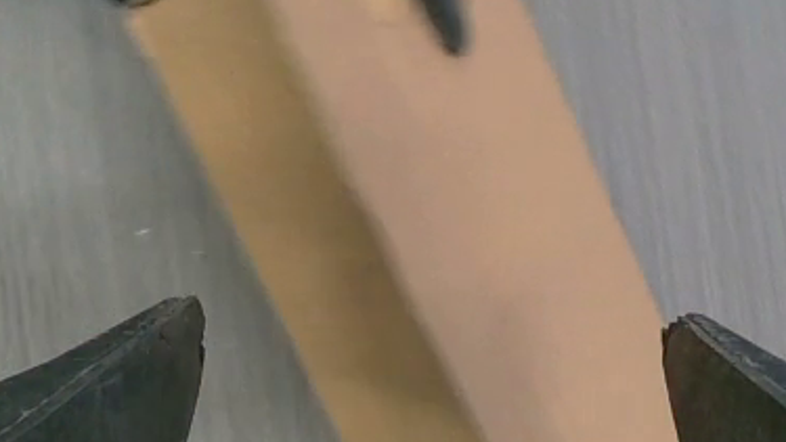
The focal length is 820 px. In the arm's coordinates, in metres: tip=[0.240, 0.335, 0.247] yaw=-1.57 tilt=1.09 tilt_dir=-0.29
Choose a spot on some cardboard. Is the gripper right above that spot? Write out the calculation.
Cardboard: pixel (416, 202)
Where the gripper would land: (330, 325)
Gap right in the picture ≈ 0.017 m
Gap up in the picture ≈ 0.030 m
Picture right, in the arm's axes = (cos(yaw), sin(yaw)) = (cos(-1.57), sin(-1.57)) = (0.001, -1.000)
Picture up, in the arm's axes = (-sin(yaw), cos(yaw)) = (1.000, 0.001)
Move = gap right × picture right + gap up × picture up = 0.017 × (0.001, -1.000) + 0.030 × (1.000, 0.001) = (0.030, -0.017) m
Target = tip + move = (0.240, 0.335) + (0.030, -0.017) = (0.270, 0.318) m
Length of the move = √(0.030² + (-0.017)²) = 0.034 m
Lined up (within 0.02 m)? 0.034 ≥ 0.02, so no
